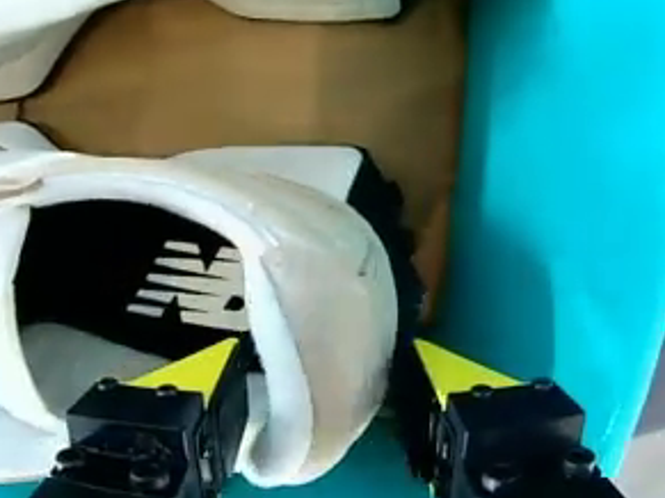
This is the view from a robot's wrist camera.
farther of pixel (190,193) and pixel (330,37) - pixel (330,37)
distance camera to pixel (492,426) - 0.079 meters
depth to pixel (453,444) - 0.081 meters
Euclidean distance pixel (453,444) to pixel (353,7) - 0.164 meters
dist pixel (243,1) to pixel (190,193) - 0.111 meters
